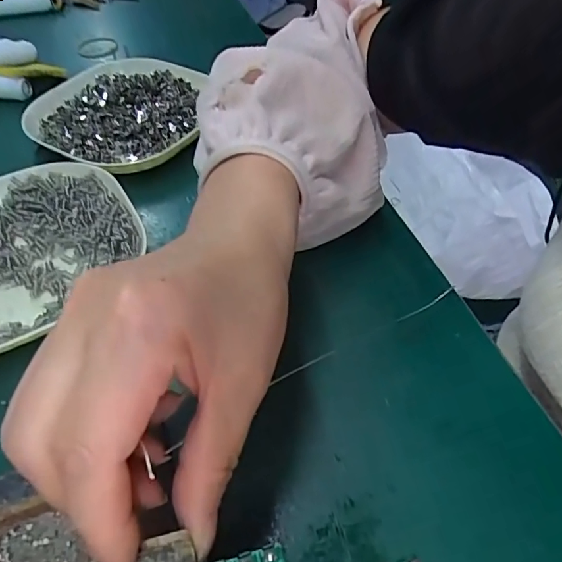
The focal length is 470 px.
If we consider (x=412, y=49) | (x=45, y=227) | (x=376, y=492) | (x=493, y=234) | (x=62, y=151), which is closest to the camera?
(x=376, y=492)

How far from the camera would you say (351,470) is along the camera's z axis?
21.5 centimetres

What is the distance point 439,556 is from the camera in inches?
7.44

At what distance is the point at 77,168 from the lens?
12.99 inches

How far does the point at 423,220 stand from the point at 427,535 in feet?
1.80

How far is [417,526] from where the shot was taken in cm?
19.7

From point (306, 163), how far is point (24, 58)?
0.39m

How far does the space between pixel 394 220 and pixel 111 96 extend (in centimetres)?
26.2

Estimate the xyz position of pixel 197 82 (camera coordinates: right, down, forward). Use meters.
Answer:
(-0.072, -0.172, 0.405)

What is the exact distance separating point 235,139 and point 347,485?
0.17 metres

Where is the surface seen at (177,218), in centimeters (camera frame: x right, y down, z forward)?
(-7.1, -4.3, 32.2)

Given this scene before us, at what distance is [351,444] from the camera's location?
223 mm

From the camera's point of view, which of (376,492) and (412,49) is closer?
(376,492)

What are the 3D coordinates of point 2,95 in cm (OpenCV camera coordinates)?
(-24.6, -16.3, 41.2)

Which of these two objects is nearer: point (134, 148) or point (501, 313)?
point (134, 148)

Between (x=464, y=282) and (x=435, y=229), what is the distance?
84 mm

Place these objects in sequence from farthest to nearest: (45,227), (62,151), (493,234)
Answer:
1. (493,234)
2. (62,151)
3. (45,227)

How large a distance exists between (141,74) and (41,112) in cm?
9.4

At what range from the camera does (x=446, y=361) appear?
251mm

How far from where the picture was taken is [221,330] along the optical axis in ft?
0.50

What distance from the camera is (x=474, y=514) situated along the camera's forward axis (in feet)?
0.65

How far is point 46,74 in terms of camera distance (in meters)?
0.42

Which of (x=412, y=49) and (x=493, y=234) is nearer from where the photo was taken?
(x=412, y=49)
